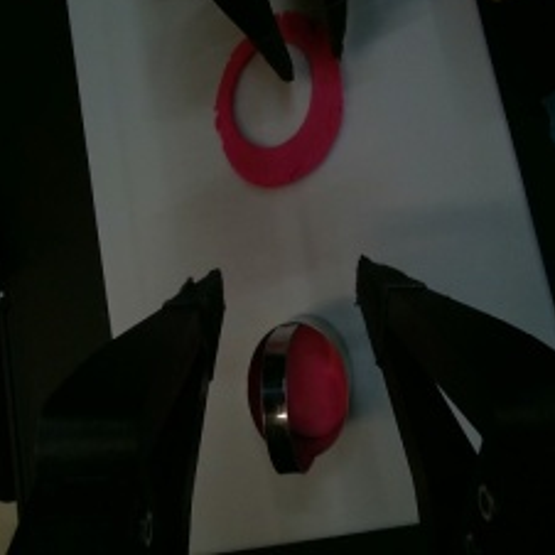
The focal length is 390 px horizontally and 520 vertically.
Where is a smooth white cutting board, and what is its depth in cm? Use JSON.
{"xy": [418, 178], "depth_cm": 20.5}
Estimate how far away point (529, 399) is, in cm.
7.0
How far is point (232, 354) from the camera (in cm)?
23.4
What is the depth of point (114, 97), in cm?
27.5
